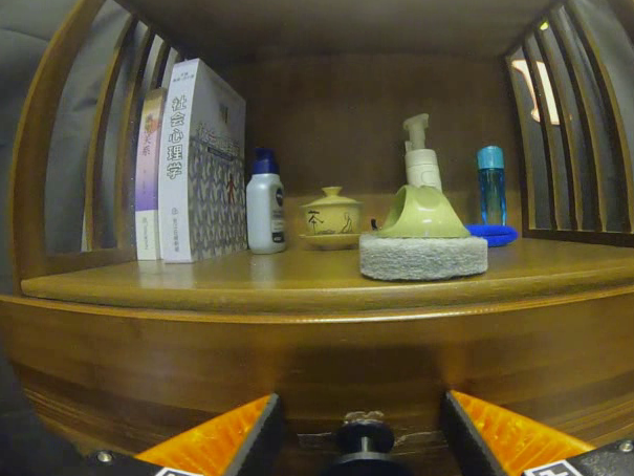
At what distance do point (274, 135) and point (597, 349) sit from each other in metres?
0.520

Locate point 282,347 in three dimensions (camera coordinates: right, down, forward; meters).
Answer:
(-0.016, 0.055, 0.145)

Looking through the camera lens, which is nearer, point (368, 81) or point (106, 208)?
point (106, 208)

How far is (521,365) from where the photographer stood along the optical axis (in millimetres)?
133

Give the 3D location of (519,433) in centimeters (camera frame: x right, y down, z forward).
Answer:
(6.8, 7.8, 8.5)

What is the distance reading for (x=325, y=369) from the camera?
0.469ft

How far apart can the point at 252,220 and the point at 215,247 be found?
55 mm

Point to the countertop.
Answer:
[265,282]

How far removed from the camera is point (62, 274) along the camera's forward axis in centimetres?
24.9

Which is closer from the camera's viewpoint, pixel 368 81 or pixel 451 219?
pixel 451 219

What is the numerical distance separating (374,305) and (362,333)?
0.019m

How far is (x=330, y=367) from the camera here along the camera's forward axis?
0.143 metres

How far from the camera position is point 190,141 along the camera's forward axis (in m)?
0.326

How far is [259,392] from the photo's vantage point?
0.479 feet

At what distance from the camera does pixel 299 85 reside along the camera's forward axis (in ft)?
1.707

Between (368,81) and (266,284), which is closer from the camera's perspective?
(266,284)

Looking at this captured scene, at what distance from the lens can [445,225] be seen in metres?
0.180

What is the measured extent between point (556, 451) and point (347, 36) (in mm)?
587

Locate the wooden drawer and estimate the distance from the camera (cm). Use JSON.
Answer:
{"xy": [201, 376], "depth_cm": 14.9}
